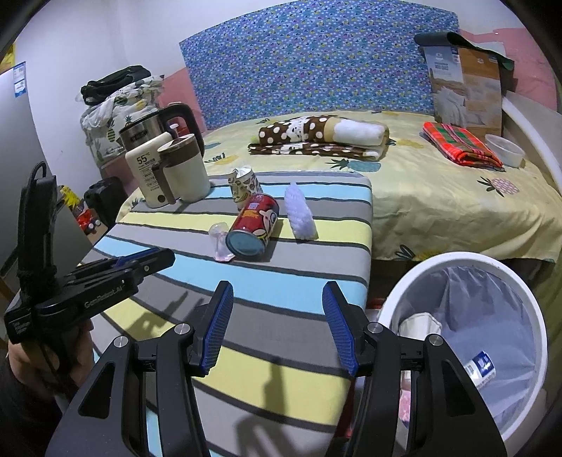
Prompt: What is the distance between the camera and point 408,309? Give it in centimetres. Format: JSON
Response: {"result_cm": 21.4}

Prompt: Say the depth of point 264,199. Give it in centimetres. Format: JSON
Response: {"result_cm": 28.9}

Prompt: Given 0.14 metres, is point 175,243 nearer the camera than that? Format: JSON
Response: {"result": false}

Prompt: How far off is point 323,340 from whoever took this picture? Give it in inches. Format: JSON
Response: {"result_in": 6.8}

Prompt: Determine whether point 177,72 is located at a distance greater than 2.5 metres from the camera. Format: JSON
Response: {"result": false}

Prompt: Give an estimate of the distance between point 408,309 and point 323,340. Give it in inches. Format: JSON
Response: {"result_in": 4.9}

